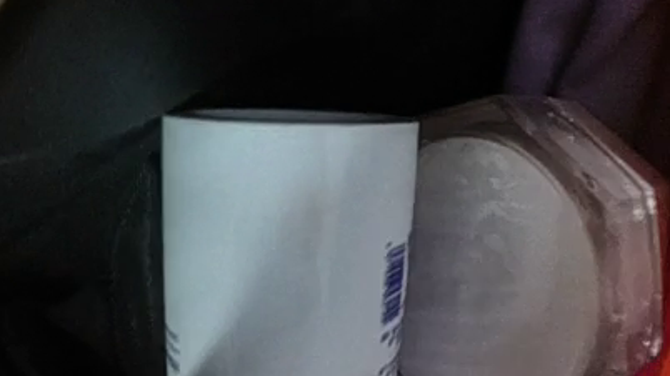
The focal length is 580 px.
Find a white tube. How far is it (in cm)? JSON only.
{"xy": [279, 253], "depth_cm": 7.8}
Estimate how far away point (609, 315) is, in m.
0.083
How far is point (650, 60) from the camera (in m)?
0.093
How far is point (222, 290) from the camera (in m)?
0.080
